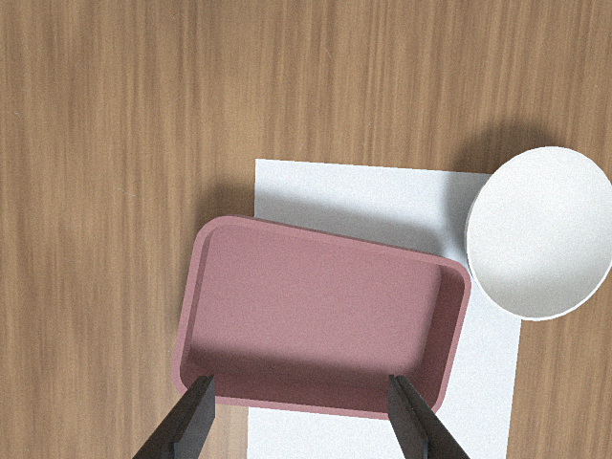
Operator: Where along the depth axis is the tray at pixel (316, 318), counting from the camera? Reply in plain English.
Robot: Relative to the camera, the tray at pixel (316, 318) sits at a depth of 31.6 cm.
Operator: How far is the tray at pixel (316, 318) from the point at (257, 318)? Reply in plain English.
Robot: Taking depth into account, the tray at pixel (316, 318) and the point at (257, 318) are 6.1 cm apart.
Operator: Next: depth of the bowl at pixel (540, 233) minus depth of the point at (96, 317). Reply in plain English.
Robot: The difference in camera distance, the bowl at pixel (540, 233) minus the point at (96, 317), is 5.7 cm.
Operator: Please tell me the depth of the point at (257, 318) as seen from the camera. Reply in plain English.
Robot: The camera is separated from the point at (257, 318) by 30.7 cm.
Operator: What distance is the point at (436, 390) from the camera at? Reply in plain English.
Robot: The point at (436, 390) appears at a camera distance of 30.6 cm.
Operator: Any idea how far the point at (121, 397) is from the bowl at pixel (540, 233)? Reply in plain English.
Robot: In the real scene, the point at (121, 397) and the bowl at pixel (540, 233) are separated by 48.6 cm, point to point.
